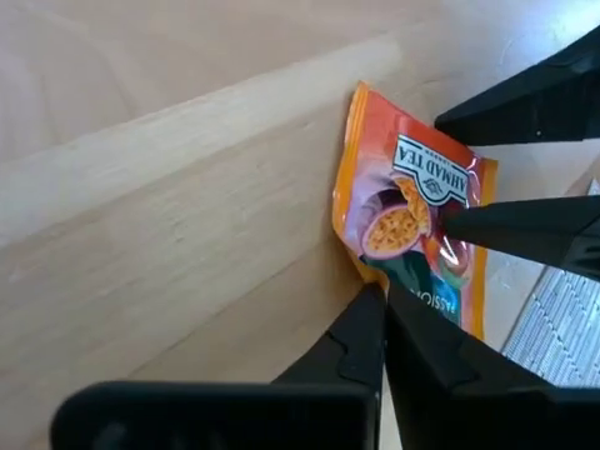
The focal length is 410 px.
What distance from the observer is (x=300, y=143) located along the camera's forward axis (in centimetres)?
11.3

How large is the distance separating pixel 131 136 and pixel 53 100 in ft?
0.05

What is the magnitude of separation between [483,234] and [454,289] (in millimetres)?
21

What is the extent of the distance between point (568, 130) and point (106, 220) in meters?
0.16

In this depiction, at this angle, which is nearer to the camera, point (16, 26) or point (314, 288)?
point (16, 26)

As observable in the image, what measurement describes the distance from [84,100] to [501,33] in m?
0.17

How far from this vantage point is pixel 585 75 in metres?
0.13

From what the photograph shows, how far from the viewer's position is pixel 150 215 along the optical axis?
90mm

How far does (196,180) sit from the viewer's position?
9.7 cm

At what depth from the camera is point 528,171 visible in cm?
17.1

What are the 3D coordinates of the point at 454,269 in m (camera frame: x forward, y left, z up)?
(0.136, -0.053, -0.015)

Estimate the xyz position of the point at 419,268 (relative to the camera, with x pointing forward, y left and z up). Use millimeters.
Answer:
(127, -38, -14)

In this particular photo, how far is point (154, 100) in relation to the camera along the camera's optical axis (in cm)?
9.4

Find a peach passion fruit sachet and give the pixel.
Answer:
[414,218]

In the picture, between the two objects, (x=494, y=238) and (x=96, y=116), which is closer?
(x=96, y=116)

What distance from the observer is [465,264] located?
14.0 centimetres

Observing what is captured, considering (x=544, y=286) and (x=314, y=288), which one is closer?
(x=314, y=288)

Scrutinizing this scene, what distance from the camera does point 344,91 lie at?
123 millimetres
